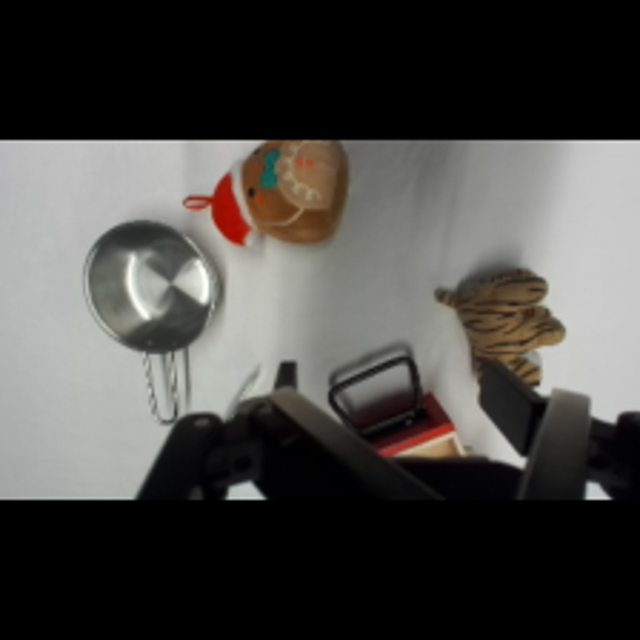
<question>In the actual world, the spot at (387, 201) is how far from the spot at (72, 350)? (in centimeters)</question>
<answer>40.6 centimetres</answer>
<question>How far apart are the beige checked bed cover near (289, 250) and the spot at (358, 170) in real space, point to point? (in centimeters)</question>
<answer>can't see any beige checked bed cover</answer>
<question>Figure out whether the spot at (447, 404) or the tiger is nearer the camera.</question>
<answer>the tiger</answer>
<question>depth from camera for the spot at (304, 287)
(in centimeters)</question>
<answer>39.0 centimetres</answer>
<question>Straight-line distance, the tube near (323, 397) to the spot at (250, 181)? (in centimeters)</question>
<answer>tube not visible</answer>
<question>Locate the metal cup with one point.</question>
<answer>(150, 287)</answer>
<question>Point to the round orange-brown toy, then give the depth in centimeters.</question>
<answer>(292, 190), 28.8 centimetres</answer>
